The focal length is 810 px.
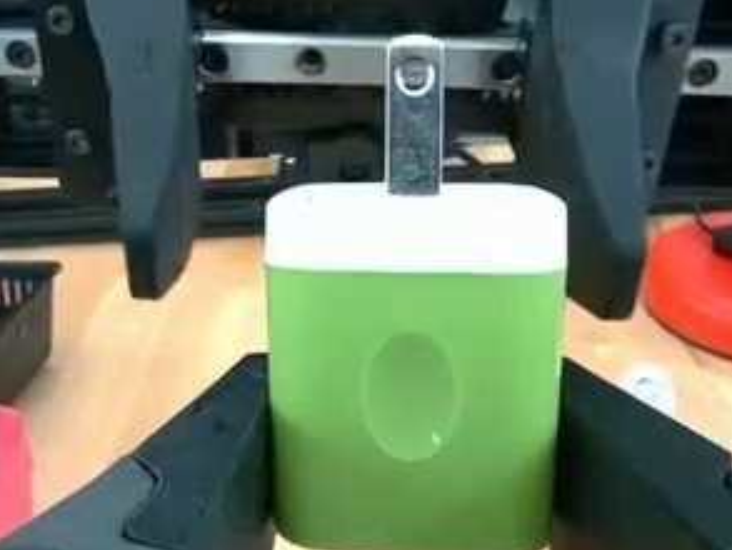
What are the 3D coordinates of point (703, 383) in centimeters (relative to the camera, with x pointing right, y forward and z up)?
(16.3, 40.3, -5.3)

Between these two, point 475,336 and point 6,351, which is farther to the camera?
point 6,351

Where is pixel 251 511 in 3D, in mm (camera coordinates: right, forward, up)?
(-11, 77, -22)

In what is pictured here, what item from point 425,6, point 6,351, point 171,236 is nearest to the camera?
point 171,236

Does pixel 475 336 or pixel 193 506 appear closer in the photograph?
pixel 193 506

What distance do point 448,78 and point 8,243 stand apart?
50.0cm

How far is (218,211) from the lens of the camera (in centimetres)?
59.0

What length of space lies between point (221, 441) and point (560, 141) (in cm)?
7.7

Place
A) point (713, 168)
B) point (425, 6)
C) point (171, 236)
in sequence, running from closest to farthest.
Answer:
1. point (171, 236)
2. point (425, 6)
3. point (713, 168)

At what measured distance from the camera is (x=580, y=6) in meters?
0.139

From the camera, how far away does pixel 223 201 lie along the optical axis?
612 millimetres

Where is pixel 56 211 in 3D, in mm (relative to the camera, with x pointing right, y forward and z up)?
(-238, 608, 49)

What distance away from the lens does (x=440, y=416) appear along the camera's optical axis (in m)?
0.087

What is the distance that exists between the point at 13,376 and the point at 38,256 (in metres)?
0.190

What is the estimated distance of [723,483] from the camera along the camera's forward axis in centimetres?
7.2

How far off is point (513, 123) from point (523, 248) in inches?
3.73

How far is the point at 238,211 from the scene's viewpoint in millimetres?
588

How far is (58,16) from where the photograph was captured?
148 mm

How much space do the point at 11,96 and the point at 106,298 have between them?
354 millimetres

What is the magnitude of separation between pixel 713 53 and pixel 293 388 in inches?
5.14

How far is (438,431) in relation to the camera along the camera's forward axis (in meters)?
0.087

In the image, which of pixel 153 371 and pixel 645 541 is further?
pixel 153 371

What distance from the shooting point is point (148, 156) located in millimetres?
115
